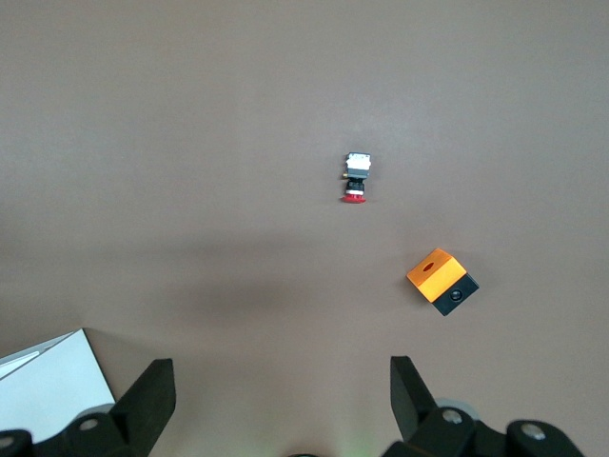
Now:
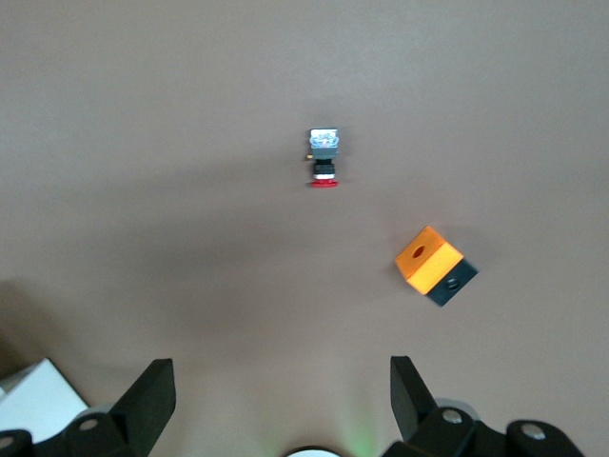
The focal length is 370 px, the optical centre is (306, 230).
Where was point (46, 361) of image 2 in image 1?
[80, 331]
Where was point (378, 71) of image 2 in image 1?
[407, 116]
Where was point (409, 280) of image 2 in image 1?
[419, 287]
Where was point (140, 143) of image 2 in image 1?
[207, 148]
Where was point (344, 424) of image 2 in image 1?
[343, 433]
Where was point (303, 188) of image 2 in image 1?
[335, 202]
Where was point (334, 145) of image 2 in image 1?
[366, 167]
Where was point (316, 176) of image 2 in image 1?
[348, 191]
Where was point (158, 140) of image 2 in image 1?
[223, 147]
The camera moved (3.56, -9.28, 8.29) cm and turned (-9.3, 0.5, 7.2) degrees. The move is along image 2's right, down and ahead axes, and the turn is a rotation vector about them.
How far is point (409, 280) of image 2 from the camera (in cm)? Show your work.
Match in image 1: (419, 287)
Lens distortion: small
Without the rotation = (419, 287) rotated by (9.3, -0.5, -7.2) degrees = (417, 212)
Shift in y = 212 − 280 = -68 px
Pixels from centre = 212 − 230 = -18 px
Depth = (focal length × move down − pixels from centre × move ahead) / shift = (370 × (-9.28) − (-18) × 8.29) / (-68) = (-3433.6 − (-149.22)) / (-68) = -3284.38 / (-68) = 48.3 cm
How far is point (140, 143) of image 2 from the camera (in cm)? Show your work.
Match in image 1: (207, 148)
Lens distortion: small
Without the rotation = (207, 148) rotated by (9.3, -0.5, -7.2) degrees = (185, 96)
Shift in y = 96 − 143 = -47 px
Pixels from centre = 96 − 230 = -134 px
Depth = (focal length × move down − pixels from centre × move ahead) / shift = (370 × (-9.28) − (-134) × 8.29) / (-47) = (-3433.6 − (-1110.86)) / (-47) = -2322.74 / (-47) = 49.4 cm
